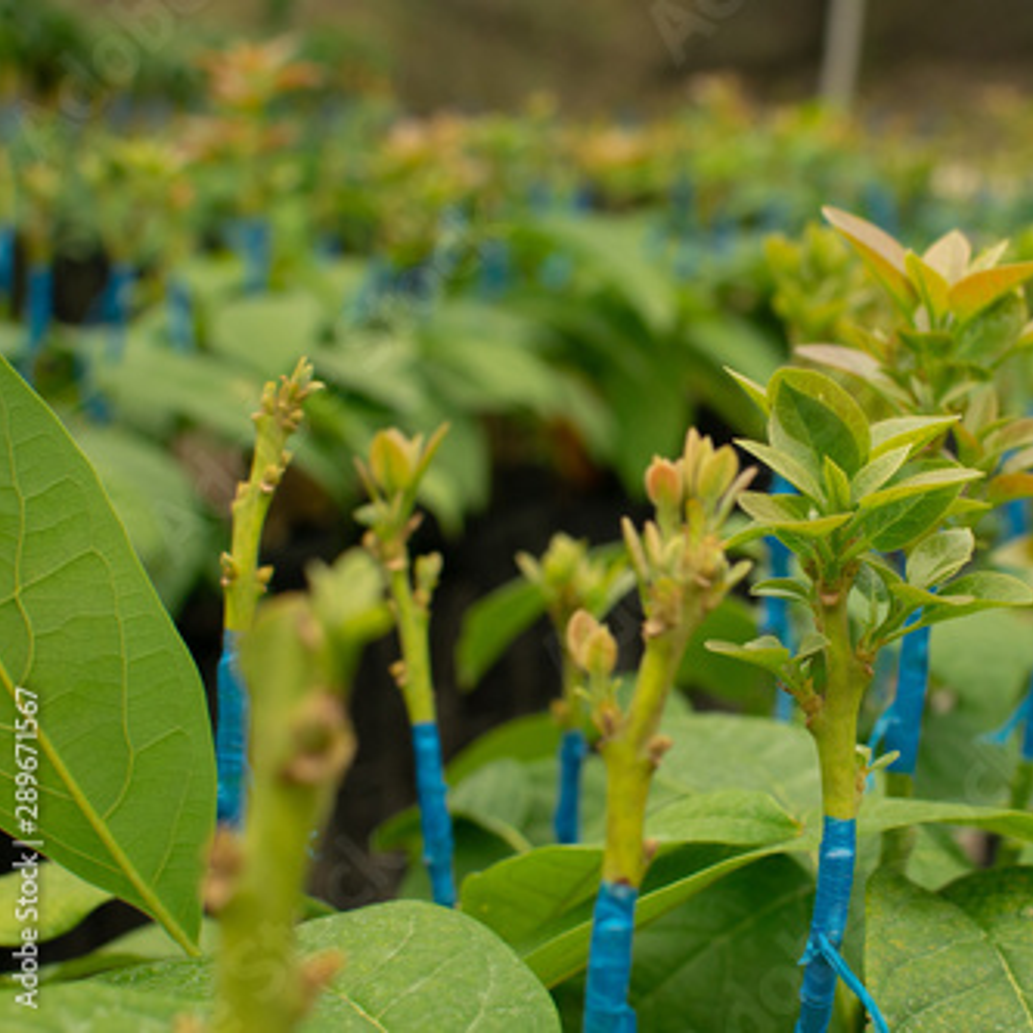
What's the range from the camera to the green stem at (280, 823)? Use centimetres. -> The camera depth at the green stem at (280, 823) is 31.9 centimetres.
